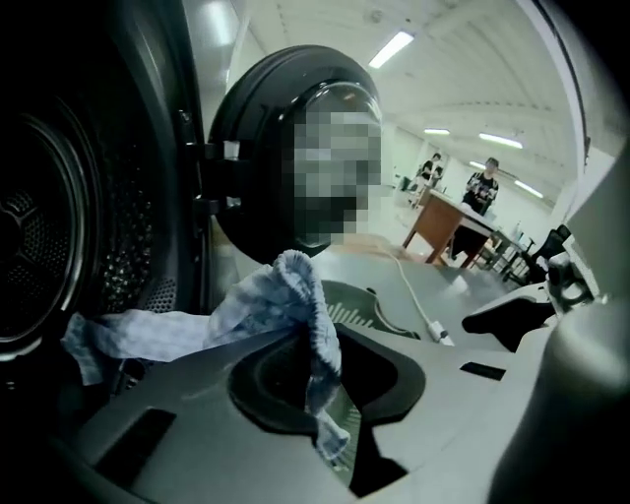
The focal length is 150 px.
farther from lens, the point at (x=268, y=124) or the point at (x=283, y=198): The point at (x=283, y=198).
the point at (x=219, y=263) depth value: 238 millimeters.
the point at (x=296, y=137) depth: 145 millimeters.
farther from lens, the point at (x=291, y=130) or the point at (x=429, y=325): The point at (x=429, y=325).
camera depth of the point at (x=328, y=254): 844 millimeters.
